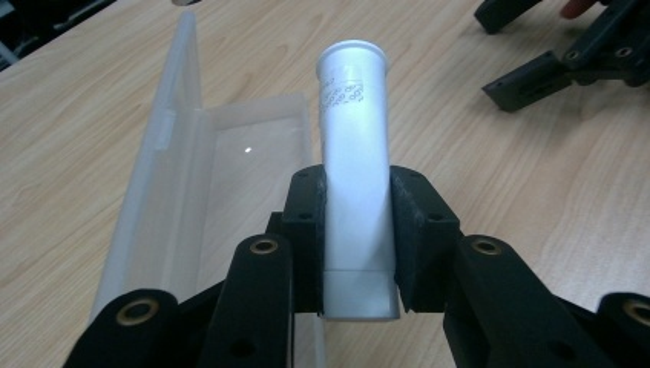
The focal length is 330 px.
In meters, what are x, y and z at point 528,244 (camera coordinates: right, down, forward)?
(0.101, 0.030, 0.164)

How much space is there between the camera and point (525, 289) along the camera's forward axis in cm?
6.0

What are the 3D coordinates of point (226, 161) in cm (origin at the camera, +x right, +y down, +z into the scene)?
(-6.6, -1.5, 22.3)

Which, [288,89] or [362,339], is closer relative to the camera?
[362,339]

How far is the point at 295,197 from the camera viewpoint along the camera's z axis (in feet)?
0.289

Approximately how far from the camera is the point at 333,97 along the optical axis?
11.2 cm

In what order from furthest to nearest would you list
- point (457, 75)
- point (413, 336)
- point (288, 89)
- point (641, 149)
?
point (288, 89)
point (457, 75)
point (641, 149)
point (413, 336)

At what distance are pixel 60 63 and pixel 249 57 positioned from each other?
0.670ft

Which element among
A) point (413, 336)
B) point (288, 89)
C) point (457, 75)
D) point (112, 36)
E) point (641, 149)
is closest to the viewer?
point (413, 336)

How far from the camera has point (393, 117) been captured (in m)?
0.222

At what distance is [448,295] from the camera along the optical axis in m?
0.079

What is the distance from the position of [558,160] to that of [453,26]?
0.139m

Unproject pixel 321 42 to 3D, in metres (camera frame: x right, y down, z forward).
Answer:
(-0.003, -0.120, 0.280)

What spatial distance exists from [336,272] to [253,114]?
0.169 metres

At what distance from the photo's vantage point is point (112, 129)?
262 millimetres

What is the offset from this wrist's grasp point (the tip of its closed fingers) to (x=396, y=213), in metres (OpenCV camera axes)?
(0.011, 0.001, -0.018)

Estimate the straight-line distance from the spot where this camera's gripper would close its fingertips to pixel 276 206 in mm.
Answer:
93

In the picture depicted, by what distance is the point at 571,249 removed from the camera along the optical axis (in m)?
0.160

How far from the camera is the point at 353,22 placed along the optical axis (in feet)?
0.946

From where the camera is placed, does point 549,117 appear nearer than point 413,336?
No

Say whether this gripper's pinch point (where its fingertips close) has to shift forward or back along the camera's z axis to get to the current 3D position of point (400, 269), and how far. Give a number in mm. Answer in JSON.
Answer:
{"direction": "back", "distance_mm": 24}

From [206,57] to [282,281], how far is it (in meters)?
0.283

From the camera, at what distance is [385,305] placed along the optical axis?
0.086m

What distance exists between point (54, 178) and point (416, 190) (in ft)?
0.889

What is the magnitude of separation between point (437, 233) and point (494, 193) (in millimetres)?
126

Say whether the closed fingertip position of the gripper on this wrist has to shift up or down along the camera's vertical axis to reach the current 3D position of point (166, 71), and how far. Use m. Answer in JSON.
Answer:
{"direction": "up", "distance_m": 0.057}

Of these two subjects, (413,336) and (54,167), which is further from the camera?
(54,167)
